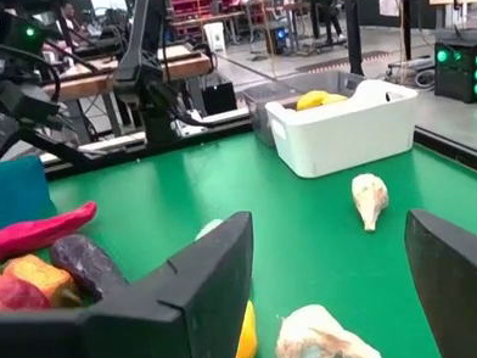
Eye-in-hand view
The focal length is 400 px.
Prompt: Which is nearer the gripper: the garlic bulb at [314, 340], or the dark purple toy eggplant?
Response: garlic bulb

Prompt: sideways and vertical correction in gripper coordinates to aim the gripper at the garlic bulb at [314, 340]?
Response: 0.3 inches to the right; 5.4 inches down

